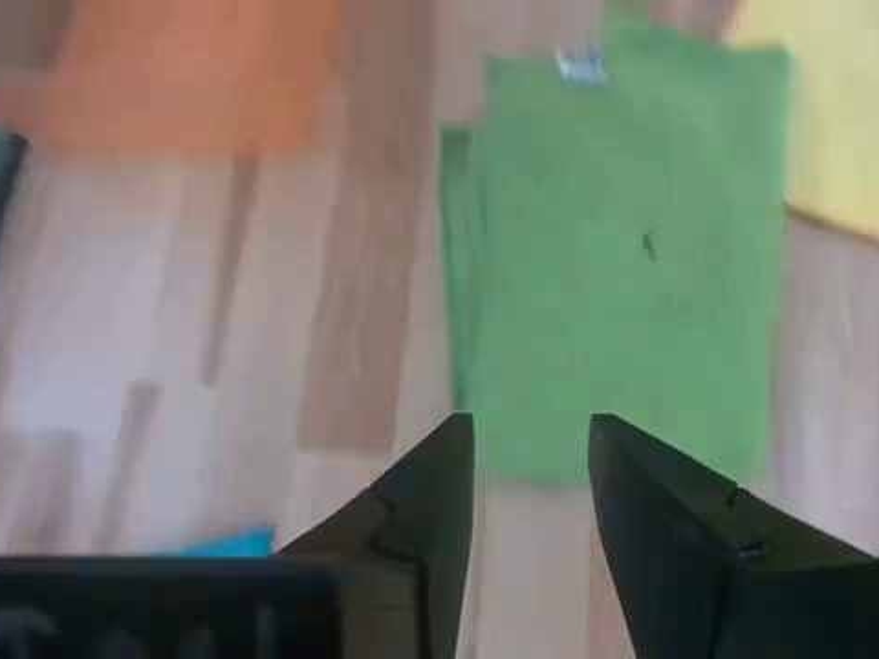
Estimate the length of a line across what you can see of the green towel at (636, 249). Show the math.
Real size ≈ 15.3 cm
Edges: (444, 241), (779, 256)
Apparent size = √((779 - 444)² + (256 - 241)²) = 335 px
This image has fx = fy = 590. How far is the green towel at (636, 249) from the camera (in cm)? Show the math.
Distance from the camera = focal length × real size / apparent size = 590 × 15.3 / 335 = 26.9 cm
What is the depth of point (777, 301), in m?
0.260
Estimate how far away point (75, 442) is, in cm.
28.2
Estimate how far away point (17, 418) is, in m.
0.289
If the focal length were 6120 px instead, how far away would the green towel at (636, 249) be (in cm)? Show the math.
Distance from the camera = focal length × real size / apparent size = 6120 × 15.3 / 335 = 279.5 cm
